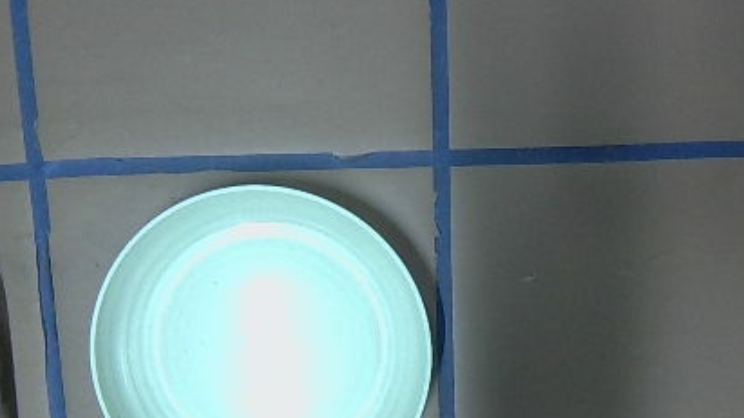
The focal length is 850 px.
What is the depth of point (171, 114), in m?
0.488
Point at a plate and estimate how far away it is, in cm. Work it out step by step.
Location: (265, 348)
Edges: (92, 310), (429, 389)
Span in the image = √((429 − 92)² + (389 − 310)²) = 346 px
True span ≈ 20.0 cm
Depth = focal length × true span / span in the image = 850 × 20.0 / 346 = 49.1 cm
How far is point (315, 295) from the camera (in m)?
0.499
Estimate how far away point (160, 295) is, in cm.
49.6
